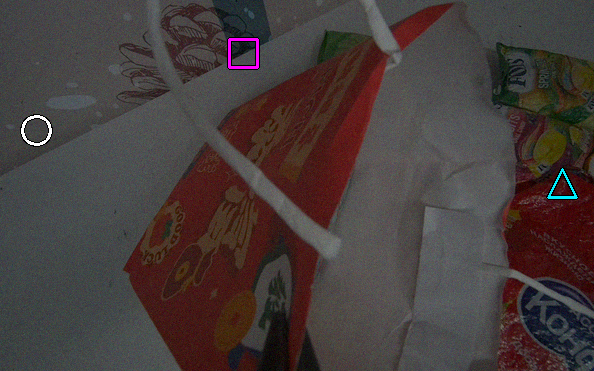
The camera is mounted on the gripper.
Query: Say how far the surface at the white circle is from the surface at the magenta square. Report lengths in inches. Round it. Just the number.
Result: 15
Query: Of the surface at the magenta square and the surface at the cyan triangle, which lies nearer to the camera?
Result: surface at the cyan triangle
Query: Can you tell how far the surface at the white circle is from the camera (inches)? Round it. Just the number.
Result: 16
